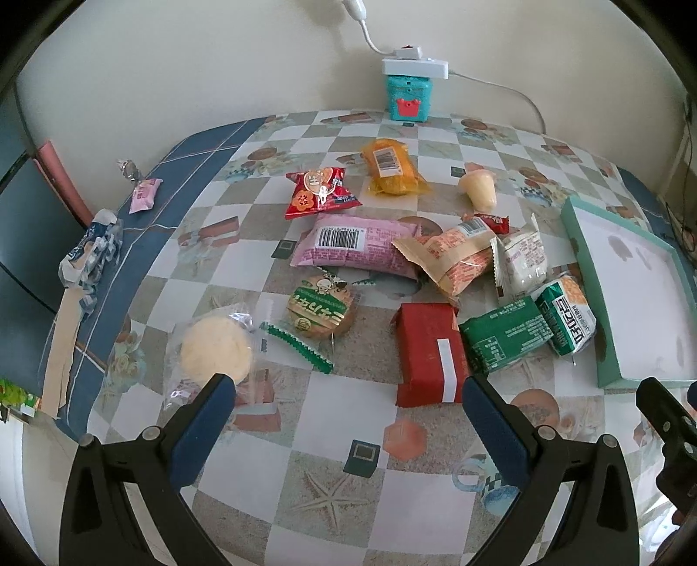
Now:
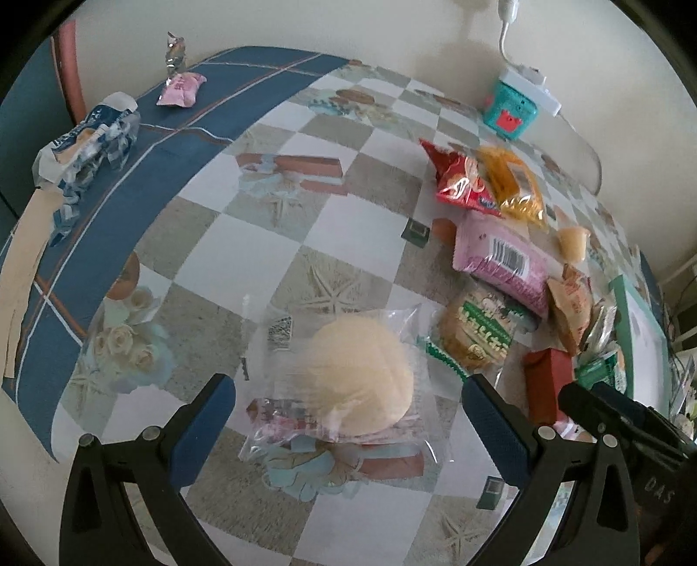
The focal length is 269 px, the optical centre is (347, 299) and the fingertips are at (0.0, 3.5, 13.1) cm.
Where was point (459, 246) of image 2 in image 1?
[300, 246]
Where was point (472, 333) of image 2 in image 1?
[300, 310]
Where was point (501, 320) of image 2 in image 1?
[336, 292]
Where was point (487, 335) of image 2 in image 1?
[316, 308]
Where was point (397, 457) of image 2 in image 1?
[260, 414]
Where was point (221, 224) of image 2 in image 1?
[168, 285]
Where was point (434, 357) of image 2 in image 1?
[275, 335]
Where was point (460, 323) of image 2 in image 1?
[289, 305]
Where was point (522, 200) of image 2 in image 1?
[384, 179]
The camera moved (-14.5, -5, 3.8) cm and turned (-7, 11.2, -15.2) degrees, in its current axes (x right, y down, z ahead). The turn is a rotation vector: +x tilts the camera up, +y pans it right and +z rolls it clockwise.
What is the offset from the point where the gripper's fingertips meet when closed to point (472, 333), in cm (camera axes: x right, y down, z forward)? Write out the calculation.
Match in image 1: (300, 310)
Lens distortion: small
Corrected for the turn = (300, 310) rotated by (7, -11.2, 15.2) degrees = (246, 256)
Parallax in x = 246 − 472 = -226 px
Pixels from centre = 246 − 347 = -101 px
Depth = (focal length × move right − pixels from centre × move ahead) / parallax = (269 × (-14.5) − (-101) × 3.8) / (-226) = (-3900.5 − (-383.8)) / (-226) = -3516.7 / (-226) = 15.6 cm
Right of the camera ≈ 7.9 cm
Down from the camera ≈ 2.2 cm
Offset = (right, down, depth) − fingertips = (7.9, 2.2, 15.6) − (0.0, 3.5, 13.1) = (7.9, -1.3, 2.5) cm
Between the fingers? no
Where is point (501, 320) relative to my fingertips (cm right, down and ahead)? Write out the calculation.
Match in image 1: (336, 292)
Lens distortion: too large to triangulate
Estimated depth ≈ 15.7 cm
Right of the camera ≈ 10.2 cm
Down from the camera ≈ 1.4 cm
Offset = (right, down, depth) − fingertips = (10.2, 1.4, 15.7) − (0.0, 3.5, 13.1) = (10.2, -2.1, 2.6) cm
Between the fingers? no
